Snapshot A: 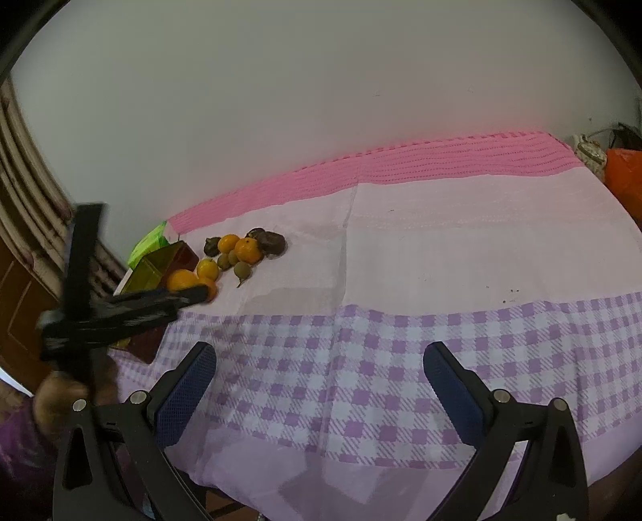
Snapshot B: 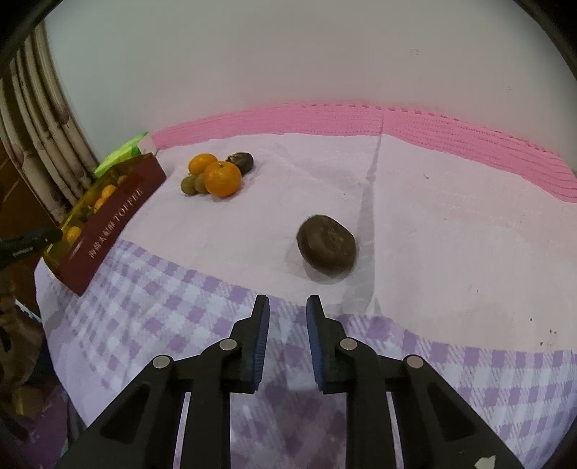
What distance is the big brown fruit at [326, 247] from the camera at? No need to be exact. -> ~13 centimeters
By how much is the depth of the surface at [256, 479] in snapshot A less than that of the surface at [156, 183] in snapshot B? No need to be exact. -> 13 centimeters
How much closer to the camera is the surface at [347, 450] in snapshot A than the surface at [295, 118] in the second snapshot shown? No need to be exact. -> 20 centimeters
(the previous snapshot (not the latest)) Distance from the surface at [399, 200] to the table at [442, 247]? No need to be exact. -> ~12 centimeters
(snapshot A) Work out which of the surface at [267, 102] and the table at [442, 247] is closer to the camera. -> The table at [442, 247]
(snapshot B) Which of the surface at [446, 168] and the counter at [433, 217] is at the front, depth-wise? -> The counter at [433, 217]
